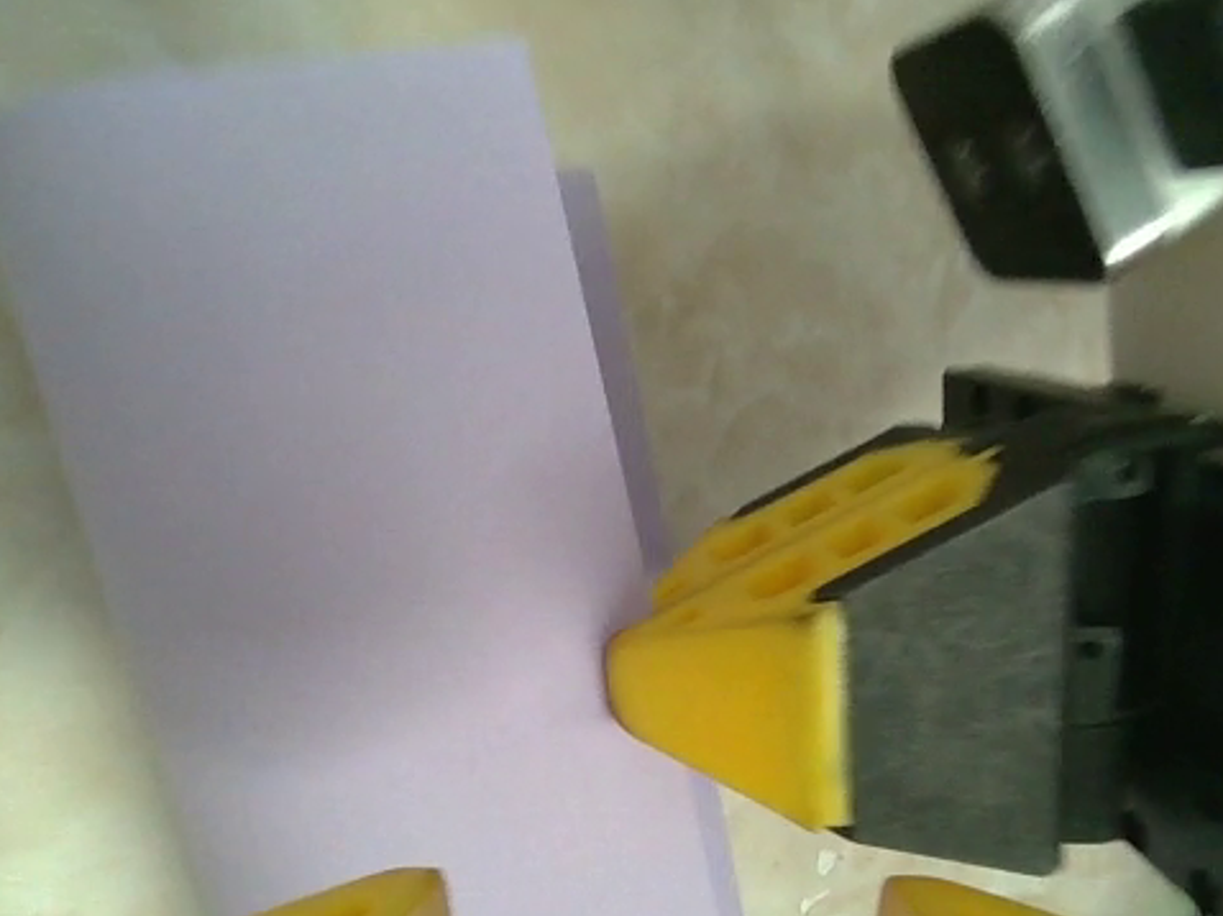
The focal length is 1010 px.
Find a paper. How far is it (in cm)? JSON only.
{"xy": [295, 277], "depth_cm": 12.8}
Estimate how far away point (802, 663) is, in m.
0.130
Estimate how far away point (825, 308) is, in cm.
25.2
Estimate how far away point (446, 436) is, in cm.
13.9
